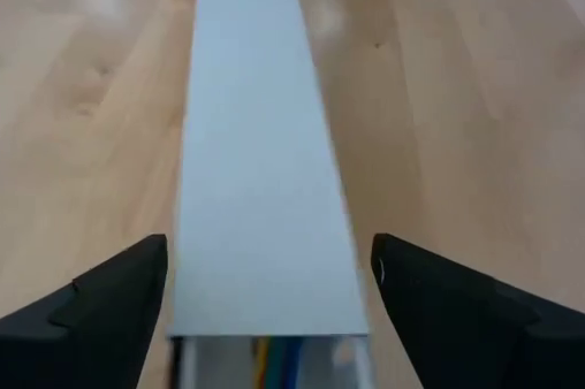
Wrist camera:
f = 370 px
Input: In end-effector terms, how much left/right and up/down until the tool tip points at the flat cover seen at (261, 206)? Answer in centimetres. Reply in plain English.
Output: It needs 0.4 cm left and 1.2 cm up.
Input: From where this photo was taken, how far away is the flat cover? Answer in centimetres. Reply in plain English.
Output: It's about 11.0 cm away.
